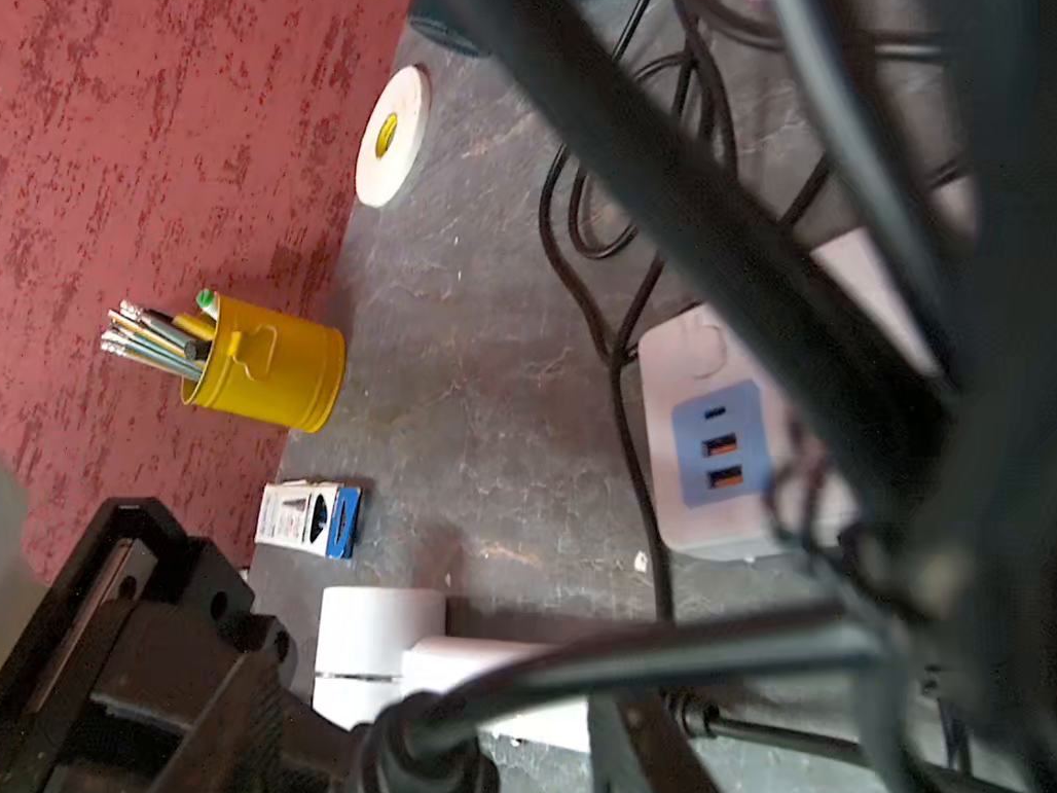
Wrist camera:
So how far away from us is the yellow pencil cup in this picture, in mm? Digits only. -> 576
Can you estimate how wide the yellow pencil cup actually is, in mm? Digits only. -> 112
